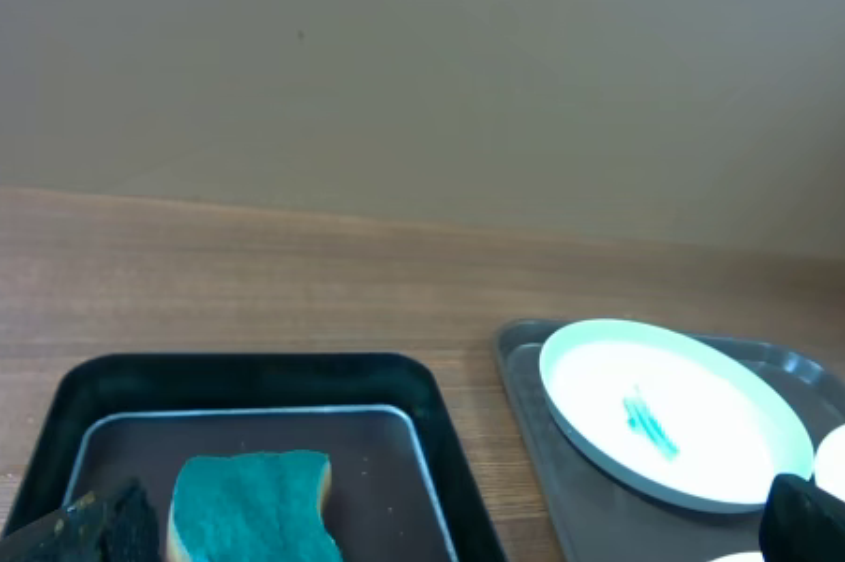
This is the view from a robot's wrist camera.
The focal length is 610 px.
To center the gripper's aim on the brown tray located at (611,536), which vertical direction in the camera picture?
Down, as the camera sees it.
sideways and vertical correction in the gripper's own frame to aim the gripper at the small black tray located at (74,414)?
Go 0.187 m to the left and 0.110 m down.
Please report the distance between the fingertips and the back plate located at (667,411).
It's 0.369 m.
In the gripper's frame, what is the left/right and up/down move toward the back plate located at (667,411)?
To center the back plate located at (667,411) on the tool axis, the gripper moves 0.147 m to the right and 0.192 m down.
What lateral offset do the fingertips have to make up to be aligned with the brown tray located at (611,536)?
About 0.082 m to the right.
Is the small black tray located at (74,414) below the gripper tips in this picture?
No.
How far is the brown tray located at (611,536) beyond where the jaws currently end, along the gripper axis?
Still 0.165 m.
